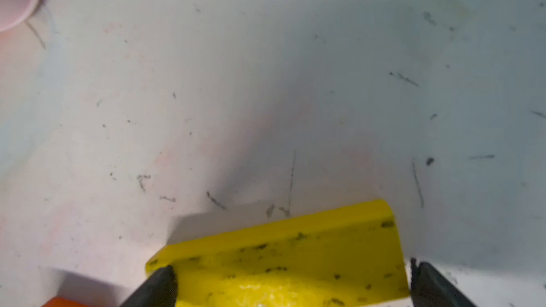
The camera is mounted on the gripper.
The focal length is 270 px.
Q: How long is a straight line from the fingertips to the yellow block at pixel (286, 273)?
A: 0.4 cm
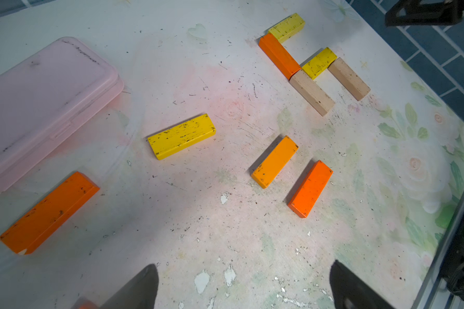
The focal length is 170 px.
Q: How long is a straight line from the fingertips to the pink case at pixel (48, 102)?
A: 28.1 cm
